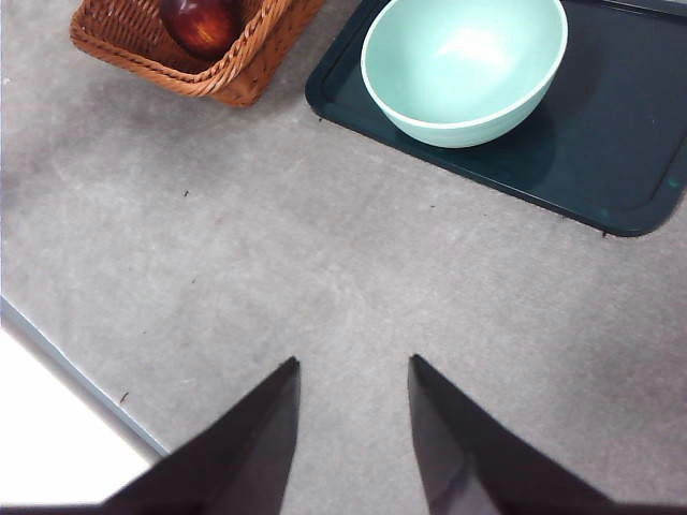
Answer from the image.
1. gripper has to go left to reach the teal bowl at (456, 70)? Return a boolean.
False
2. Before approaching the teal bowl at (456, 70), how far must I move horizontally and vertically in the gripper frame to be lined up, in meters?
Right by 0.074 m; up by 0.070 m.
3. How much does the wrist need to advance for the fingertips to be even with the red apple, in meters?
0.310 m.
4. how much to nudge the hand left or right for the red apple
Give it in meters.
Left by 0.114 m.
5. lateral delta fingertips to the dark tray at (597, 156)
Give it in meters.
Right by 0.150 m.
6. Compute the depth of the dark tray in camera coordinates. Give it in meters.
0.299 m.
